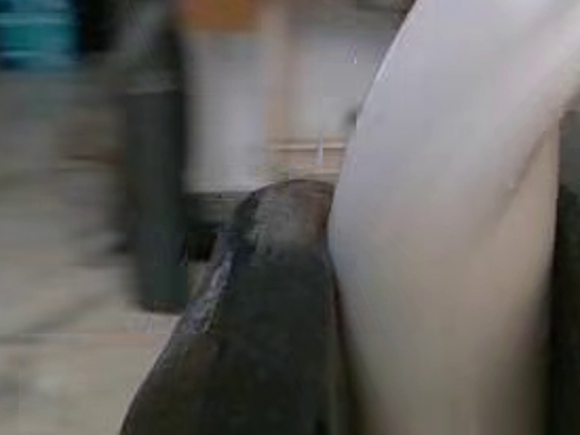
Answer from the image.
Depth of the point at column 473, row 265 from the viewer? Somewhere near 2.6 in.
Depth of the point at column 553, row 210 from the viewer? Somewhere near 2.7 in.
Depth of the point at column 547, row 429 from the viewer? Somewhere near 3.1 in.
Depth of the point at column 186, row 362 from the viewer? Somewhere near 2.5 in.
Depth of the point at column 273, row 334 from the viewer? Somewhere near 2.5 in.
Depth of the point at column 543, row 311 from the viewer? Somewhere near 2.8 in.
